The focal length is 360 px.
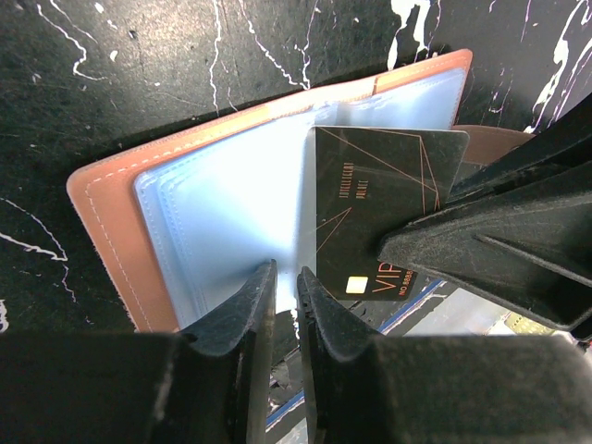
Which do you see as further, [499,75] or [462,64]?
[499,75]

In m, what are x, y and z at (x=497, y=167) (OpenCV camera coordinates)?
(0.078, -0.021, 0.136)

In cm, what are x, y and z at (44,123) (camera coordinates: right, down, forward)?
(-5.4, -2.2, 7.9)

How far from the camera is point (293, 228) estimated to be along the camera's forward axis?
140 mm

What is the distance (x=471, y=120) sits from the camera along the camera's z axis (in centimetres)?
19.6

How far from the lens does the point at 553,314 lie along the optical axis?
0.143 meters

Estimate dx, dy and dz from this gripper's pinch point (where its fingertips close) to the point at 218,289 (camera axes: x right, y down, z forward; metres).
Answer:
(-0.024, 0.004, -0.018)

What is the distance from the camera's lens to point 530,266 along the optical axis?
14.1 cm

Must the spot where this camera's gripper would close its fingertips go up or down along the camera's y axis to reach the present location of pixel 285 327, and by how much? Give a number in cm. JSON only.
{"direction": "down", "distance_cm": 3.8}

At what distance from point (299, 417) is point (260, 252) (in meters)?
0.223

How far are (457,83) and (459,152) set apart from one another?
0.045 meters

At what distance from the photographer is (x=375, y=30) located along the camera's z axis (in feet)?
0.395

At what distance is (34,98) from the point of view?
75mm

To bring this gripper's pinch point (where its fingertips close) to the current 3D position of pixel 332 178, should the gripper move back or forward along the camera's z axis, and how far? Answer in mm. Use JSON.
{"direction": "back", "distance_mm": 20}

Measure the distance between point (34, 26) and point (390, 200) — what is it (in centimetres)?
11.2

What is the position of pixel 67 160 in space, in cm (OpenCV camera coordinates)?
(-5.3, -1.5, 8.6)

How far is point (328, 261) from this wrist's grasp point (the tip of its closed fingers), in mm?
19

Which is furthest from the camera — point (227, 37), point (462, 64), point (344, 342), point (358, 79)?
point (462, 64)

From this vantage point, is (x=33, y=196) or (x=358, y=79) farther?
(x=358, y=79)

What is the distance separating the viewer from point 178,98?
0.308 ft

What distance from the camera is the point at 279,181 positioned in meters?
0.122

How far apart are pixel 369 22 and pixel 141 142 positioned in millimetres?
82

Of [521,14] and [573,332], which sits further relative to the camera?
[521,14]

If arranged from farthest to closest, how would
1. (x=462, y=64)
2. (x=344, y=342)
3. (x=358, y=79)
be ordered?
1. (x=462, y=64)
2. (x=358, y=79)
3. (x=344, y=342)

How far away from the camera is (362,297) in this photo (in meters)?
0.167

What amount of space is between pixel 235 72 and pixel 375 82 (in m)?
0.054

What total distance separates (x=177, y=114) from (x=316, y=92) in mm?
46
